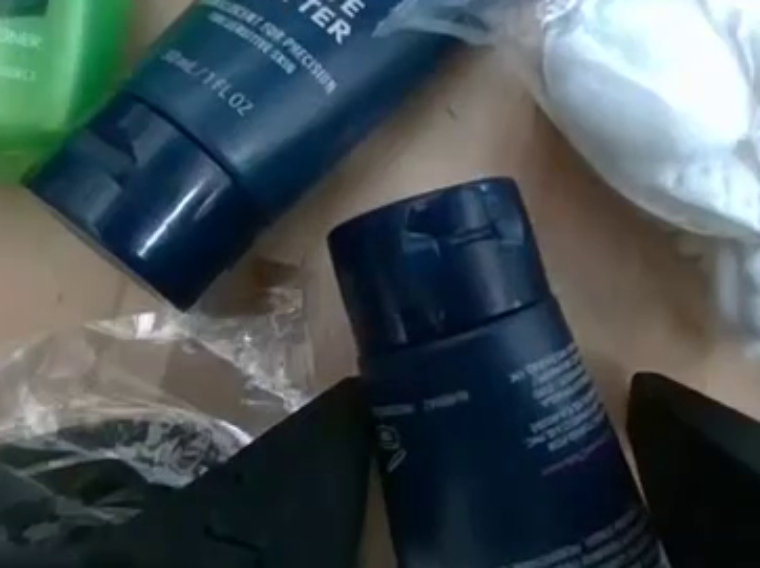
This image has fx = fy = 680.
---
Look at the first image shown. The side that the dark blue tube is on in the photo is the right.
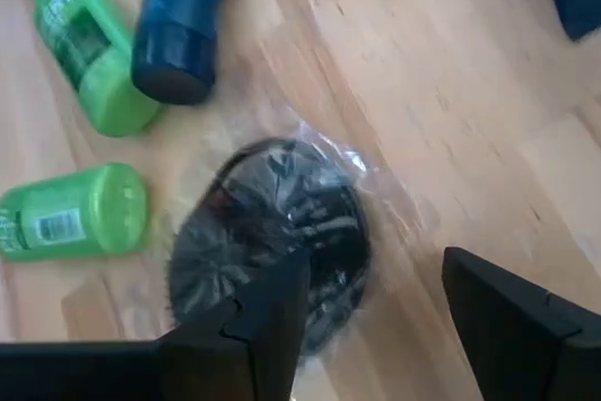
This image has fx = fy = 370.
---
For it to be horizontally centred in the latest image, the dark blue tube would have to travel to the right.
